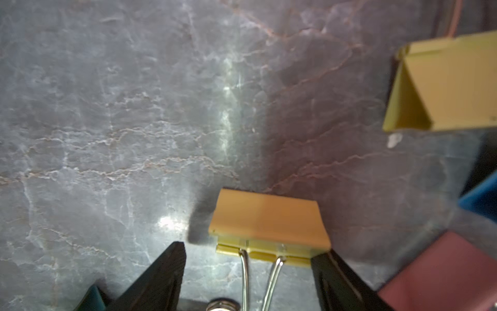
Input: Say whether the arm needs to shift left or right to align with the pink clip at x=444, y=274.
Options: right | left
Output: right
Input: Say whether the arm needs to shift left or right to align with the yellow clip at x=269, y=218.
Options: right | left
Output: right
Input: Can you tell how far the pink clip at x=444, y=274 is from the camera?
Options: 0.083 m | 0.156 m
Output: 0.083 m
